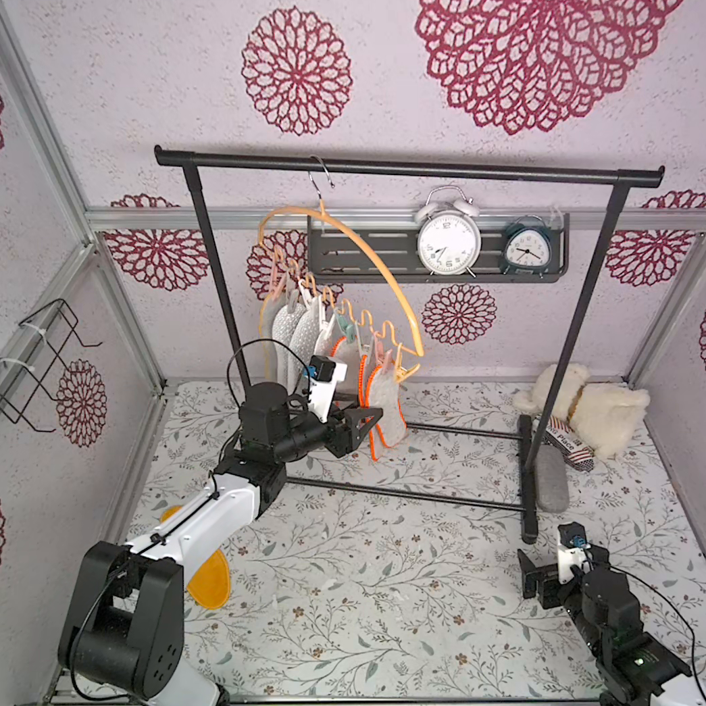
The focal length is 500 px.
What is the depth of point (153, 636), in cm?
44.5
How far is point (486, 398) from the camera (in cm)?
120.9
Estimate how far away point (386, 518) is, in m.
1.00
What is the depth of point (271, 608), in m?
0.89
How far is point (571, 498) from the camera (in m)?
1.02
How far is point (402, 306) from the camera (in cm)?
64.3
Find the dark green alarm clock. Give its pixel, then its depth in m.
(527, 244), 0.918 m
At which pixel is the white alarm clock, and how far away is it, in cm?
(449, 223), 88.7 cm
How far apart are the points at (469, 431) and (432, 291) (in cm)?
32.1
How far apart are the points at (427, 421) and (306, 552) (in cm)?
41.6
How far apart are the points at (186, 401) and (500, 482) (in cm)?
74.9
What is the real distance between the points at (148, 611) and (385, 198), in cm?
79.5
